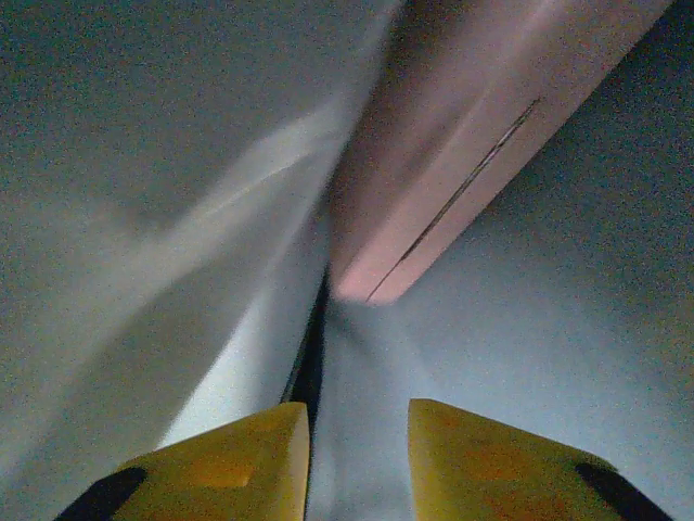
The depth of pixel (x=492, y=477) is 2.9 inches.
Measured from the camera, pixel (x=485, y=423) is 3.0 inches away.
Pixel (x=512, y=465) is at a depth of 2.8 inches.
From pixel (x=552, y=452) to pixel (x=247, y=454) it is 1.9 inches.
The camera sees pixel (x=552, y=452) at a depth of 2.6 inches.
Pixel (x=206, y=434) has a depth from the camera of 2.9 inches.
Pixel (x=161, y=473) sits 2.5 inches from the camera.
